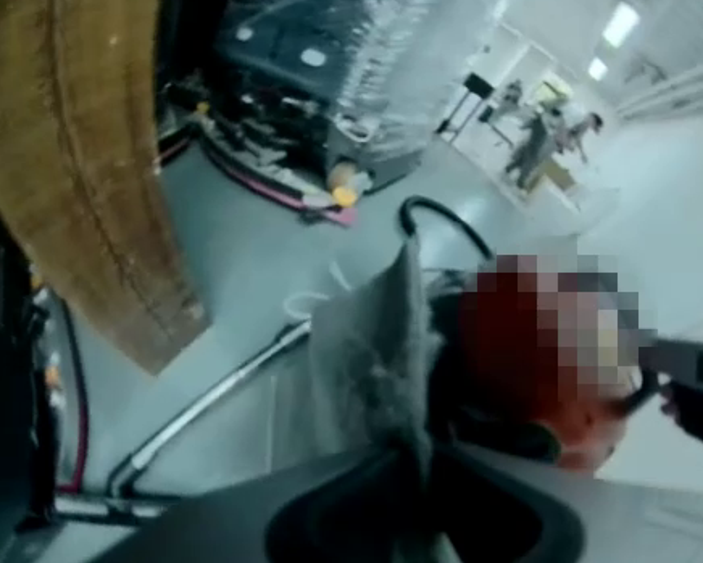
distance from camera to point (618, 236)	122 centimeters
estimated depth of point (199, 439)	35 centimeters
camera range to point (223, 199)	69 centimeters
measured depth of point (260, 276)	58 centimeters
